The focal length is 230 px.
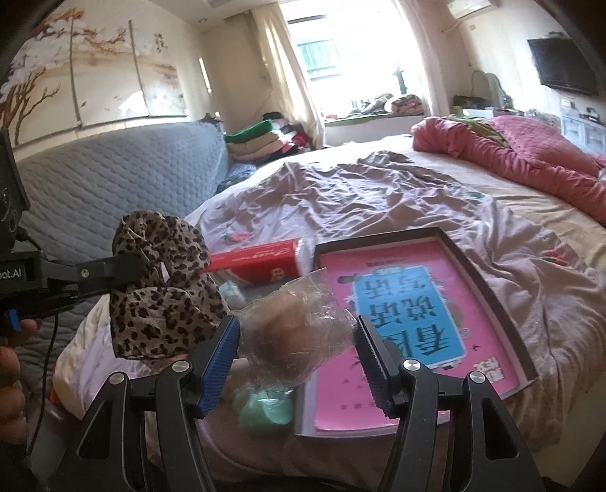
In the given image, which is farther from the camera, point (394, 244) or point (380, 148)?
point (380, 148)

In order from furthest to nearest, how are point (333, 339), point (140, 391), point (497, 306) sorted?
point (497, 306) → point (333, 339) → point (140, 391)

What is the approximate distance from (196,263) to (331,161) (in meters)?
1.20

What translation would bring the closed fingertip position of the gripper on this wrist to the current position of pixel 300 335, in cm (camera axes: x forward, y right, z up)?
(-2.6, 0.0, 0.1)

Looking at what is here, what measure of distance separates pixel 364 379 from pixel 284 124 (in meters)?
2.62

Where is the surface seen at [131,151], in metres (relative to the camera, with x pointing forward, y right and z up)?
(0.760, -0.745, 0.476)

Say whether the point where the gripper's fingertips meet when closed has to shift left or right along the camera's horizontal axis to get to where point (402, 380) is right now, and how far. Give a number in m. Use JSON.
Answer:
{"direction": "right", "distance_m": 0.035}

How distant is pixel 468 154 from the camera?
737mm

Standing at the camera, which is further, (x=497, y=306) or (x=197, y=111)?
(x=197, y=111)

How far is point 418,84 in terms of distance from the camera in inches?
85.29

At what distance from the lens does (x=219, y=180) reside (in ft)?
4.87

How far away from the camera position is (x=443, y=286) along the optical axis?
27.4 cm

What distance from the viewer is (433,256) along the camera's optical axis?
32.9 cm

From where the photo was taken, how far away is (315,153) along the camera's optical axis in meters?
1.60

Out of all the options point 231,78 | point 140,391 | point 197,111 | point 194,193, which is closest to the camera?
point 140,391

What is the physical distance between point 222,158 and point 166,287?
1.74 m

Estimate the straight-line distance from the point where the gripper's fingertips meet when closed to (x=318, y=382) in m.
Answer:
0.12

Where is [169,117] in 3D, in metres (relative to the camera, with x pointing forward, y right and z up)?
(1.345, -0.985, 1.081)

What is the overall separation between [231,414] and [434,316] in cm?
25.3

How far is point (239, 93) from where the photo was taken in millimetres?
2318

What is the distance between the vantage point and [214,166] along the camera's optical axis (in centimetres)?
144.3

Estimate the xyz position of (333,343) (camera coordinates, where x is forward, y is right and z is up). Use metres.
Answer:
(0.104, 0.016, -0.040)

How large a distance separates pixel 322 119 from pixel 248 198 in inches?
85.26

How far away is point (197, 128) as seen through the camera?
1422 millimetres

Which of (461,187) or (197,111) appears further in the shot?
(197,111)

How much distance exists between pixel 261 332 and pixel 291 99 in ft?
9.50

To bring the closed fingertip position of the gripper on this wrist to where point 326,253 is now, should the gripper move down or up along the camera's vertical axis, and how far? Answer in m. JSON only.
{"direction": "up", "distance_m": 0.045}
